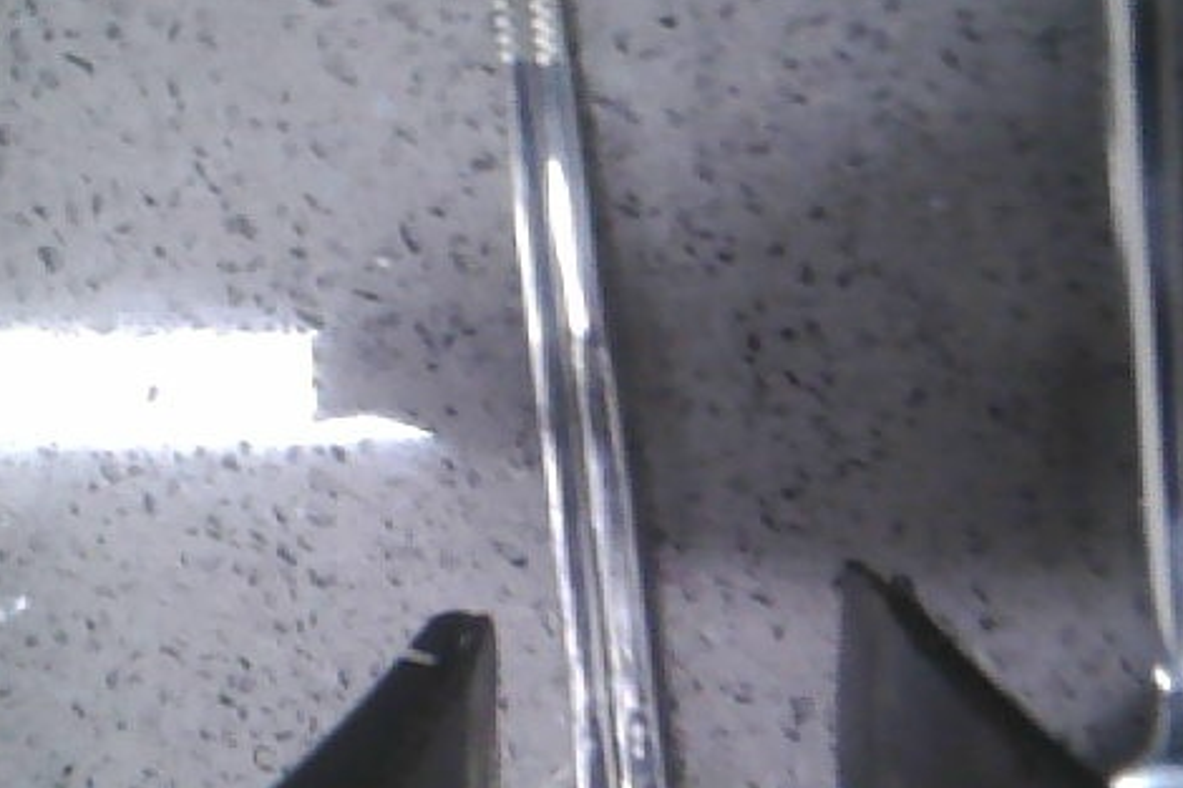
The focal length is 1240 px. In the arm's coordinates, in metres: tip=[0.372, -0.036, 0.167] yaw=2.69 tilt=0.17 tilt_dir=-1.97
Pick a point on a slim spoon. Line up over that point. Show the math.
Slim spoon: pixel (1161, 361)
Spot straight below the gripper: (682, 526)
Gap right in the image ≈ 0.062 m
Gap up in the image ≈ 0.020 m
Image right, in the arm's axes = (cos(yaw), sin(yaw)) = (cos(2.69), sin(2.69)) = (-0.900, 0.436)
Image up, in the arm's axes = (-sin(yaw), cos(yaw)) = (-0.436, -0.900)
Move = gap right · image right + gap up · image up = 0.062 · (-0.900, 0.436) + 0.020 · (-0.436, -0.900) = (-0.065, 0.009) m
Target = tip + move = (0.372, -0.036) + (-0.065, 0.009) = (0.307, -0.027) m
Distance to move = √((-0.065)² + 0.009²) = 0.066 m
Lined up to begin with (within 0.02 m)? 0.066 ≥ 0.02, so no
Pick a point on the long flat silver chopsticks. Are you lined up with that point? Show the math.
Long flat silver chopsticks: pixel (570, 414)
Spot straight below the gripper: (682, 526)
Gap right in the image ≈ -0.015 m
Gap up in the image ≈ 0.016 m
Image right, in the arm's axes = (cos(yaw), sin(yaw)) = (cos(2.69), sin(2.69)) = (-0.900, 0.436)
Image up, in the arm's axes = (-sin(yaw), cos(yaw)) = (-0.436, -0.900)
Move = gap right · image right + gap up · image up = -0.015 · (-0.900, 0.436) + 0.016 · (-0.436, -0.900) = (0.007, -0.021) m
Target = tip + move = (0.372, -0.036) + (0.007, -0.021) = (0.379, -0.057) m
Distance to move = √(0.007² + (-0.021)²) = 0.022 m
Lined up (within 0.02 m)? 0.022 ≥ 0.02, so no
